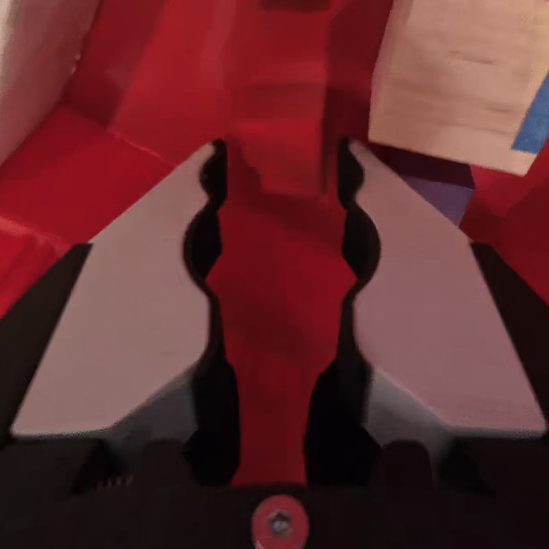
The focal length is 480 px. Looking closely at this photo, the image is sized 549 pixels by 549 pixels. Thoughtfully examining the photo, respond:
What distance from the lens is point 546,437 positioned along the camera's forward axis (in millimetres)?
66

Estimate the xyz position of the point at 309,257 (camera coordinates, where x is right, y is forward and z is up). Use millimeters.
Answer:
(14, 181, 9)

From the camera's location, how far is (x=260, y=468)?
137mm

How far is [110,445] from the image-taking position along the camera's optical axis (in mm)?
68

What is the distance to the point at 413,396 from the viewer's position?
0.07 metres

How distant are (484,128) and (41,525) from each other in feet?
0.34

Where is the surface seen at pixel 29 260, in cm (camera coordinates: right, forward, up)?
(-6.7, 13.5, 0.6)

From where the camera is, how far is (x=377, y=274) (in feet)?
0.29

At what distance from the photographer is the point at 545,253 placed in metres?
0.14

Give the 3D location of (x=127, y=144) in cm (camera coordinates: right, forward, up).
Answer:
(-5.2, 16.6, 4.8)

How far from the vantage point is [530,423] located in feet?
0.22

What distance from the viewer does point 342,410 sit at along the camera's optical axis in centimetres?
15.5

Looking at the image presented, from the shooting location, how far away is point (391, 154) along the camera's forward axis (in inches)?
5.41
